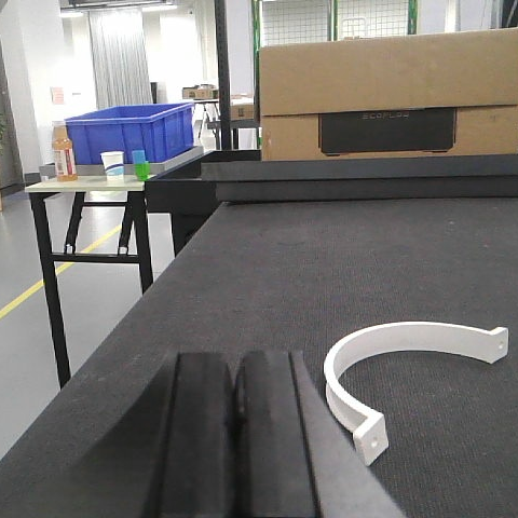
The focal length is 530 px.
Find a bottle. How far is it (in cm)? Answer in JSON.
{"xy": [65, 162], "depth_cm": 182.3}
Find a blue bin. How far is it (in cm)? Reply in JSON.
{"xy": [155, 128], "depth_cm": 196.4}
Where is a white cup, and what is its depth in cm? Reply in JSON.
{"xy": [112, 159], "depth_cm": 185.7}
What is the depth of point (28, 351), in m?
2.42
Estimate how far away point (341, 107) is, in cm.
106.6
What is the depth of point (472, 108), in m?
1.02
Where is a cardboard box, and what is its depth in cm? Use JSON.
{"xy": [405, 96], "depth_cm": 104.0}
